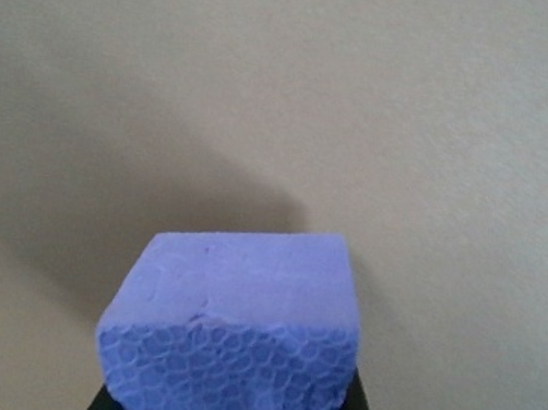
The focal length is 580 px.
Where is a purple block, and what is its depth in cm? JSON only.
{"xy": [227, 337], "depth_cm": 12.7}
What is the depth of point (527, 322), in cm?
20.8
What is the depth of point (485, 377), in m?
0.214
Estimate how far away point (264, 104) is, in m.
0.194
